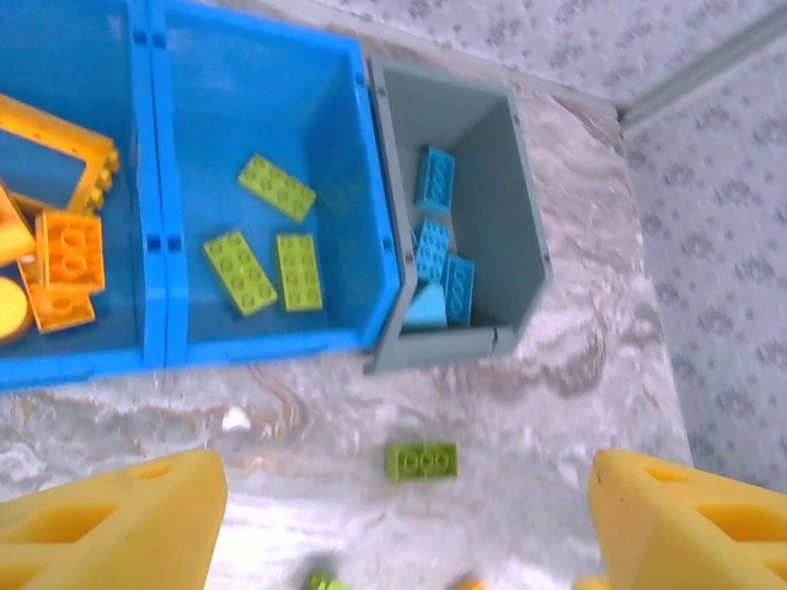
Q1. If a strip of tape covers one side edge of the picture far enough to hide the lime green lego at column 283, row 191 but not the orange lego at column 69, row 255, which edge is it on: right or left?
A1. right

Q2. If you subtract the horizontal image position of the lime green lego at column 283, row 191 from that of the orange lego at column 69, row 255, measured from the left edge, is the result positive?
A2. no

